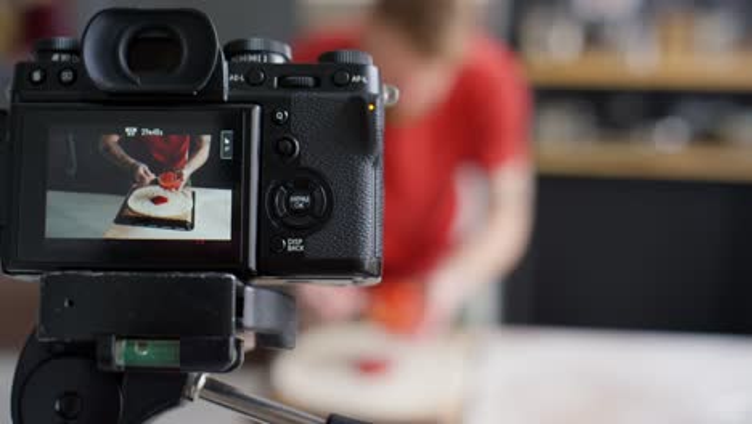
### Can u tell how long the camera control dial at 257,50 is
[m] Just the number.
0.023

### Quick check: width of the bubble level at 148,354 (m)? Just the number.
0.009

### What is the distance between the bubble level at 148,354 and the camera control dial at 257,50, measured point to point (m)? Just the number.
0.114

